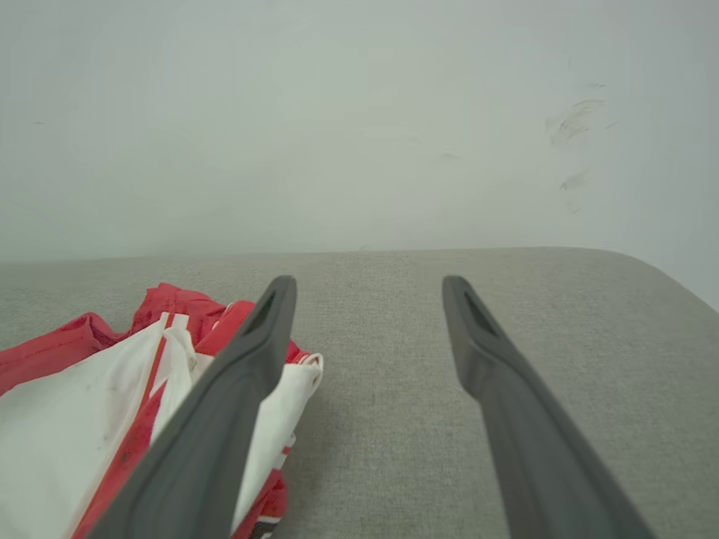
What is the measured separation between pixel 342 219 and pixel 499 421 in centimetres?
57.3

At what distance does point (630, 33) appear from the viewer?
480 mm

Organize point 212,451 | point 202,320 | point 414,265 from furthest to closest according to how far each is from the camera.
point 414,265
point 202,320
point 212,451

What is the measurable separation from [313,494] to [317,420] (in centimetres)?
4.5

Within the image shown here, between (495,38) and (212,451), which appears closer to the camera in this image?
(212,451)

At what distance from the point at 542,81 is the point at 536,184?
0.501ft

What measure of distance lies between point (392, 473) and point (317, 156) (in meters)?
0.485

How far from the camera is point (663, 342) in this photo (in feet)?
0.926

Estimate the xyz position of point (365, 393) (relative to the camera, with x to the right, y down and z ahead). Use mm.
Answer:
(4, 84, 247)

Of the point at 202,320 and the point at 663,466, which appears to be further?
the point at 202,320

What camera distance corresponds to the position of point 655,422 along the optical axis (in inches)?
8.61

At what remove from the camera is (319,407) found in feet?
0.787

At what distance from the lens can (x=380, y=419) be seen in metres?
0.230

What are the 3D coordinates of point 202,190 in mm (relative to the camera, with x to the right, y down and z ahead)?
(-262, -133, 614)

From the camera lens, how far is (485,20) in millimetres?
482

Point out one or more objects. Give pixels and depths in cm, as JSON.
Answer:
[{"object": "garment", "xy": [37, 435], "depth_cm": 20.0}]

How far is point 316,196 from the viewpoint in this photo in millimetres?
612

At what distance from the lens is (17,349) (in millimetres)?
290
